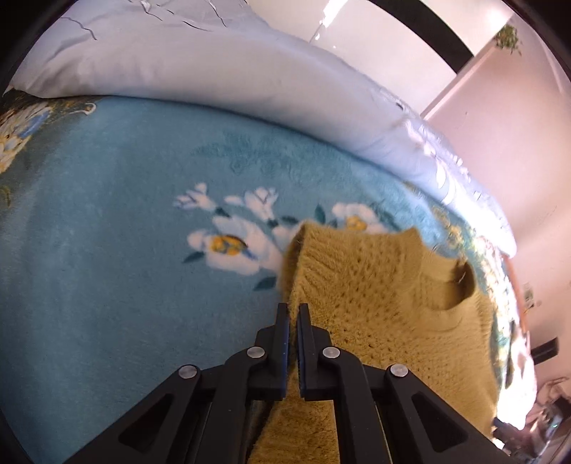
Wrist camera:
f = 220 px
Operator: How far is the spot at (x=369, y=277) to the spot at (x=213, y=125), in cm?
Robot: 21.4cm.
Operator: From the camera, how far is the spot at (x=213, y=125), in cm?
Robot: 19.8cm.
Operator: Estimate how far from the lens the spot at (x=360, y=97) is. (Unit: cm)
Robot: 30.4cm.
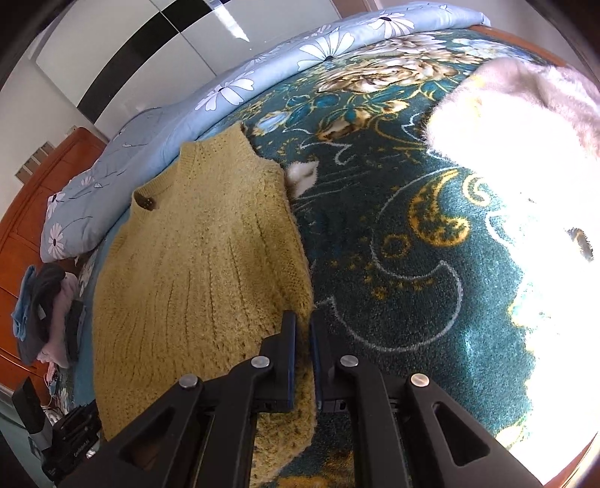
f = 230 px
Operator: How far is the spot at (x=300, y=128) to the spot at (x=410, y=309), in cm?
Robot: 23.0cm.
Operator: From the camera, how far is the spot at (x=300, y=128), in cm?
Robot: 23.9cm.
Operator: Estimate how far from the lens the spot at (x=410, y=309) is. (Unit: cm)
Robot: 10.2cm.
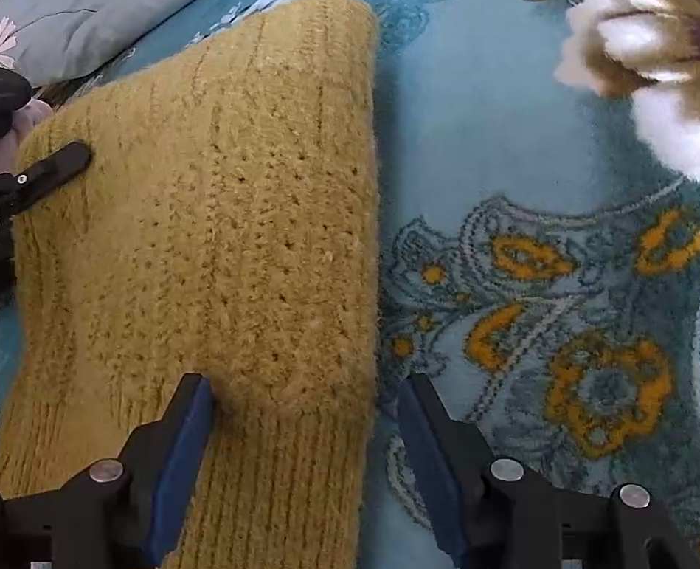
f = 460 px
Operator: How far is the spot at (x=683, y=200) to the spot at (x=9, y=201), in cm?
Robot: 29.4cm.
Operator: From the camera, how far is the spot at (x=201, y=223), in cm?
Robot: 15.5cm.
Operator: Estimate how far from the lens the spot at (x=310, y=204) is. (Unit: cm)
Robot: 15.0cm.
